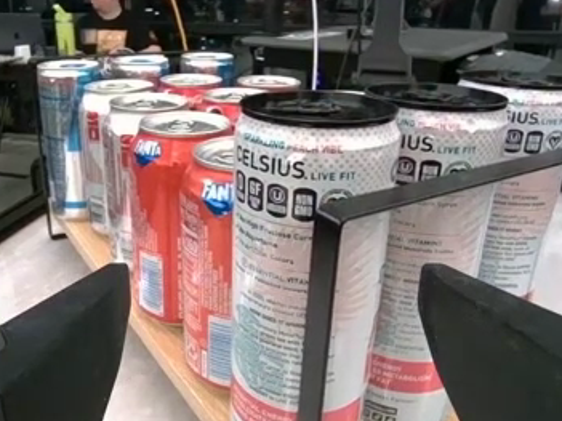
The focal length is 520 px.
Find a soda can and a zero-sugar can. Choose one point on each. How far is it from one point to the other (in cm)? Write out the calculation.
Soda can: pixel (172, 132), depth ≈ 28.2 cm
Zero-sugar can: pixel (207, 196), depth ≈ 22.8 cm
Offset across the image ≈ 4.0 cm
Depth offset = 28.2 - 22.8 = 5.4 cm
Total distance = √(offset across the image² + depth offset²) = √(4.0² + 5.4²) = 6.7 cm
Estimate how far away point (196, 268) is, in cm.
24.9
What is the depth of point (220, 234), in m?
0.23
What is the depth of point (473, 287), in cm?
9.1
